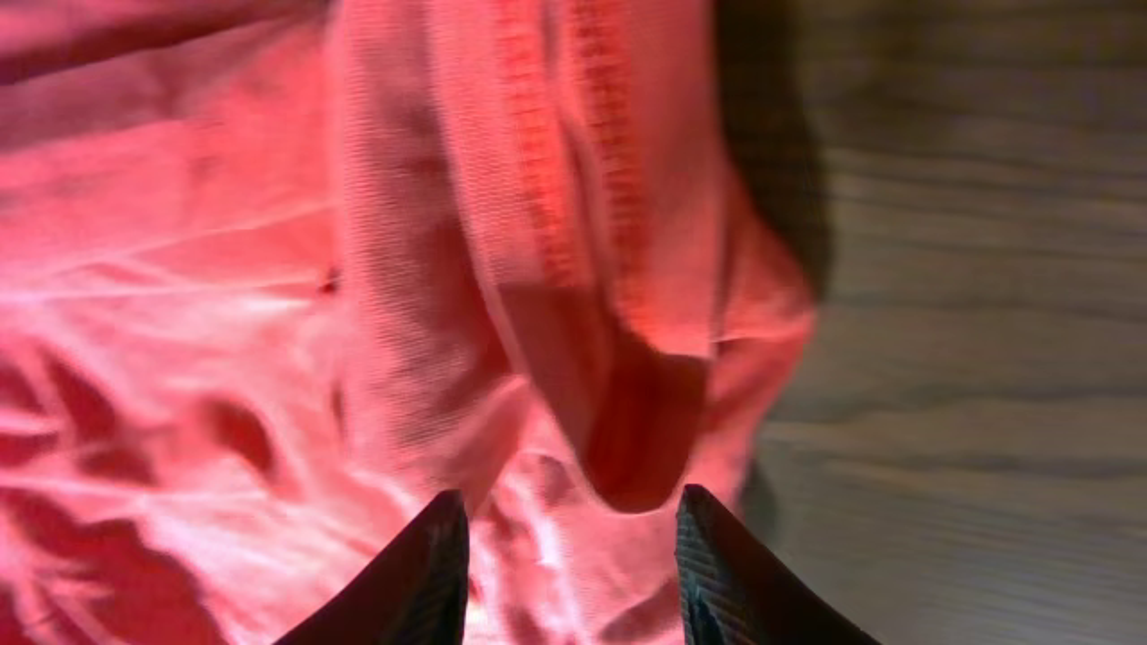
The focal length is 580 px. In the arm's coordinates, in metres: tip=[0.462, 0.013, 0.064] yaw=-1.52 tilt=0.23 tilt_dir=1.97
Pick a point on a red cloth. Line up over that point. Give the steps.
Red cloth: pixel (198, 482)
Spot straight below the gripper: (615, 360)
Gap right in the picture ≈ -0.154 m
Gap up in the picture ≈ -0.079 m
Picture right, in the arm's axes = (cos(yaw), sin(yaw)) = (cos(-1.52), sin(-1.52)) = (0.051, -0.999)
Picture up, in the arm's axes = (-sin(yaw), cos(yaw)) = (0.999, 0.051)
Move = gap right × picture right + gap up × picture up = -0.154 × (0.051, -0.999) + (-0.079) × (0.999, 0.051) = (-0.087, 0.150) m
Goal = tip + move = (0.462, 0.013) + (-0.087, 0.150) = (0.375, 0.163) m
Distance to move = √((-0.087)² + 0.150²) = 0.173 m
Lined up to begin with (within 0.02 m)? 0.173 ≥ 0.02, so no
